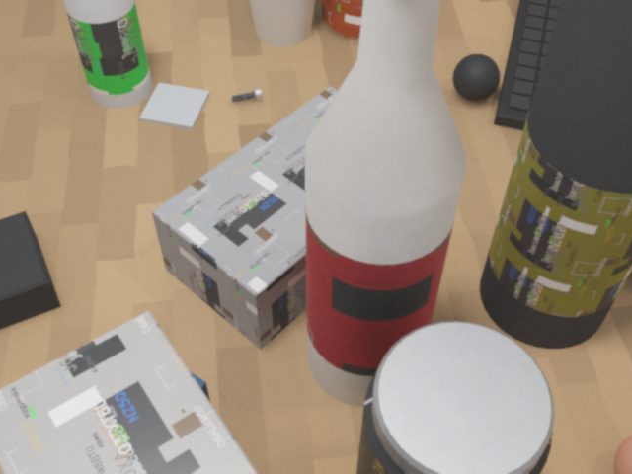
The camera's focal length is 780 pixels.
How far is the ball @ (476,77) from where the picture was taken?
25.0 inches.
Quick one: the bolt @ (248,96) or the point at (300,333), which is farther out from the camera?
The bolt @ (248,96).
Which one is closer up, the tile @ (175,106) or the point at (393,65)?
The point at (393,65).
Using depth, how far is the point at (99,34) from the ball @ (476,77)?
11.9 inches.
